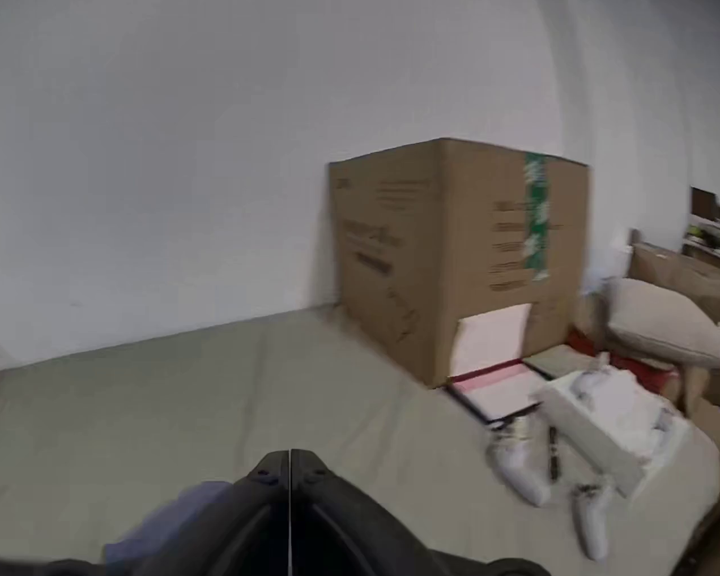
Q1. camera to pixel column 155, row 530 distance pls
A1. The depth is 11.6 inches.

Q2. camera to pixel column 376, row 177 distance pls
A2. The depth is 29.9 inches.

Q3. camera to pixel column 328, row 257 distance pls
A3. The depth is 44.5 inches.

